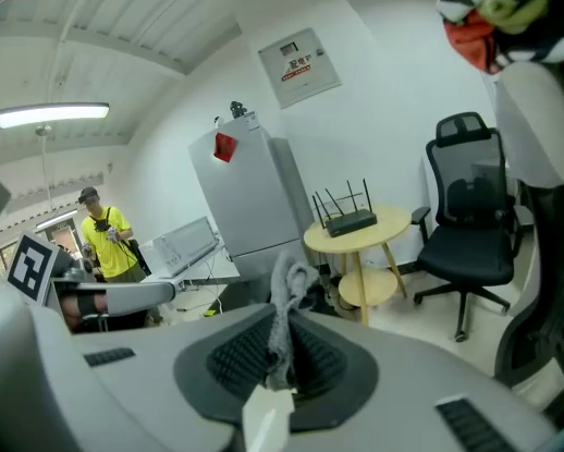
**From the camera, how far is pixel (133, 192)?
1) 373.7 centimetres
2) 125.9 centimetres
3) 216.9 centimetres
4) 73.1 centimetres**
3

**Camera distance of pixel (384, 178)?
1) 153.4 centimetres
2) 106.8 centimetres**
2

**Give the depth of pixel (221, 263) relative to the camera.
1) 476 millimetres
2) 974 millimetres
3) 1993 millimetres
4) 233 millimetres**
3

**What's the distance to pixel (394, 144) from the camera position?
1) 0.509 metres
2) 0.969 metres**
2

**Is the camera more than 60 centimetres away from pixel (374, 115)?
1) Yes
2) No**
1

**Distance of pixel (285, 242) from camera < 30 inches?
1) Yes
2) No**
2

